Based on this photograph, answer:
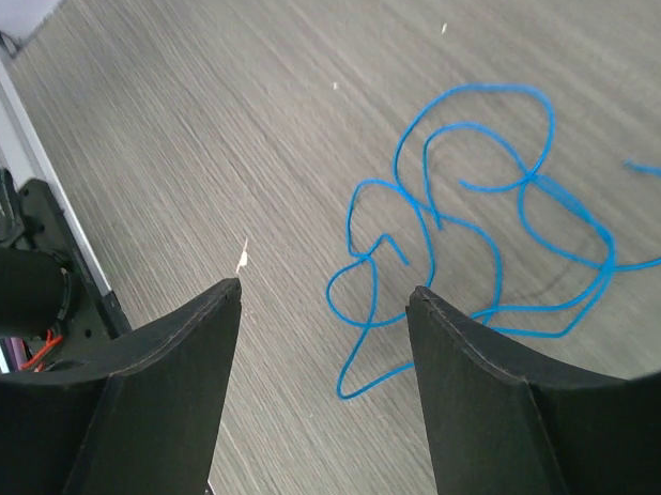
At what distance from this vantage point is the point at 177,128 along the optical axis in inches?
12.07

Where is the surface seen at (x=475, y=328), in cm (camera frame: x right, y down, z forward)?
(3.5, 2.0, 10.1)

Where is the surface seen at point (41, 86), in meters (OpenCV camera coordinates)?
(-0.260, -0.145, 0.370)

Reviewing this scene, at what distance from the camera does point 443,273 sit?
8.91 inches

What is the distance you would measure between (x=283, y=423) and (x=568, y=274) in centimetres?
17.5

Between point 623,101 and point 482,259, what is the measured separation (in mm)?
105

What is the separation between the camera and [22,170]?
35.9cm

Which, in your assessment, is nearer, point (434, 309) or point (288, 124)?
point (434, 309)

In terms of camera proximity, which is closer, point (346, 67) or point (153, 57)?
point (346, 67)

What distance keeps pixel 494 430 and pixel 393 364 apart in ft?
0.522

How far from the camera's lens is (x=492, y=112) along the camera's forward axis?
0.752 ft

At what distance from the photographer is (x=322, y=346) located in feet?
0.802

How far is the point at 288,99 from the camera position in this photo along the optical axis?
27.6 centimetres

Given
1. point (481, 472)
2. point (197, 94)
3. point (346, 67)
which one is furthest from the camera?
point (197, 94)

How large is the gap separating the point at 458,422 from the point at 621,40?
22.3 cm

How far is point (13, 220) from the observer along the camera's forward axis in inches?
12.81

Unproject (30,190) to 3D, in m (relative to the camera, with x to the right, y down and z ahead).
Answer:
(-0.245, -0.046, 0.338)

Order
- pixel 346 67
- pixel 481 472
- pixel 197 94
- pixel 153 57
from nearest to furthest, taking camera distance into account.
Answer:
1. pixel 481 472
2. pixel 346 67
3. pixel 197 94
4. pixel 153 57

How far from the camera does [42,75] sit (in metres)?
0.372

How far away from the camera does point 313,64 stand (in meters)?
0.274

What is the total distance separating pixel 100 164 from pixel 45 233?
0.225 ft

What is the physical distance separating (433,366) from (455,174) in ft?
0.473

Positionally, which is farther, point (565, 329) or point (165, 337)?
point (565, 329)
